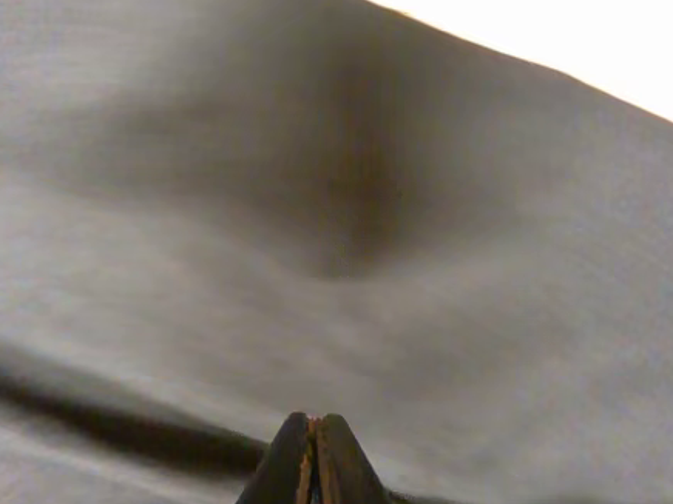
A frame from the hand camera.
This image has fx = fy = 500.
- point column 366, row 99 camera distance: 12 cm
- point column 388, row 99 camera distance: 12 cm
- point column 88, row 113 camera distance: 12 cm
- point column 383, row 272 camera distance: 14 cm
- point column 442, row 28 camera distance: 11 cm
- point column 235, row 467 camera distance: 16 cm
